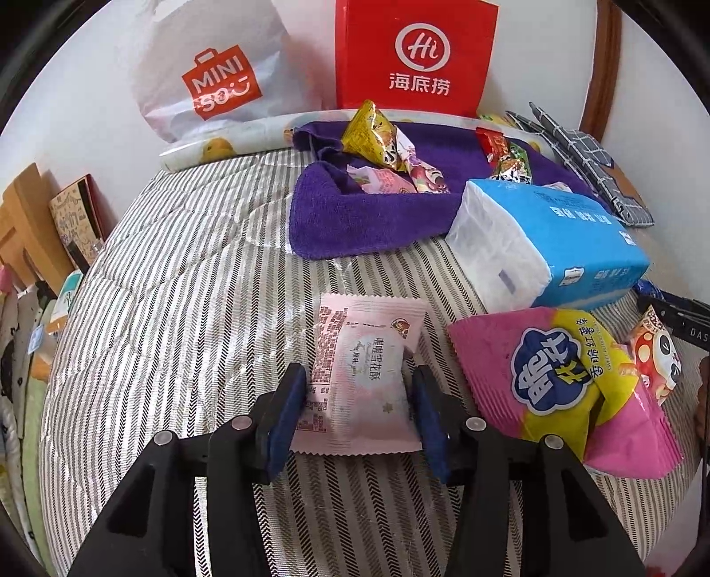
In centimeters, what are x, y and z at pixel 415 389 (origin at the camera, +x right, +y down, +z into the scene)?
(2.2, 3.5, 10.4)

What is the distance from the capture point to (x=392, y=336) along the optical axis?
4.58 inches

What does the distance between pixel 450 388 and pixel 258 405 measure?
0.284 feet

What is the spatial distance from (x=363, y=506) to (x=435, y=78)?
47.9 centimetres

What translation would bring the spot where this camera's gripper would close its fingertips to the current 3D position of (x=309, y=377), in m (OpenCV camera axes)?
(-0.023, 0.000, -0.009)

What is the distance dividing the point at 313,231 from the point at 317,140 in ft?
0.497

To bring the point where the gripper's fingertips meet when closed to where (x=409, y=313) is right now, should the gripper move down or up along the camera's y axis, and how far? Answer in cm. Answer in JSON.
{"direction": "up", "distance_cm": 3.0}

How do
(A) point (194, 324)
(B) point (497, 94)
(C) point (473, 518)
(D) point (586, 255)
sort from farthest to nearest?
(B) point (497, 94), (A) point (194, 324), (D) point (586, 255), (C) point (473, 518)

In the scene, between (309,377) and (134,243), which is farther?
(134,243)

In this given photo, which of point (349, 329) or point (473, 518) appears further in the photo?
point (349, 329)

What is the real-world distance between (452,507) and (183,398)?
13.5 centimetres

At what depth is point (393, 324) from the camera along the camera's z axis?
0.119 metres

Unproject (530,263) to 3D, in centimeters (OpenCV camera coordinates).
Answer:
(8.1, -1.8, 11.2)

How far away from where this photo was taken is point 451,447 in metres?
0.068

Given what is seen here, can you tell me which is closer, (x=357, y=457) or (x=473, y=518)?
(x=473, y=518)

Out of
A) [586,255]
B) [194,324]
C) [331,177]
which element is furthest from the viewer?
[331,177]

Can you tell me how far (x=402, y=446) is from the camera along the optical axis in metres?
0.097

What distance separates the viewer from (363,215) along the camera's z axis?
160 millimetres

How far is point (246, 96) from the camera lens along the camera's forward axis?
248mm

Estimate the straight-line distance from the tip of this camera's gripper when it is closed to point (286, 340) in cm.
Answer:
4.1

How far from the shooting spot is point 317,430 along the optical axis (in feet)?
0.331

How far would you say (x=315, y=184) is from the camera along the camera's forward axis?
164 millimetres

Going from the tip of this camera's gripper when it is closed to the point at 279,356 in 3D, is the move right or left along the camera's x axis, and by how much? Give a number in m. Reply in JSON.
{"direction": "left", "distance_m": 0.040}

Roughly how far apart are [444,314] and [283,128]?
0.947ft

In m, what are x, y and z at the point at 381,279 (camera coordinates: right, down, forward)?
(0.013, -0.014, 0.166)

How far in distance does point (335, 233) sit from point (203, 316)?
0.313 feet

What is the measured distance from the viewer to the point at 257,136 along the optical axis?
27.4cm
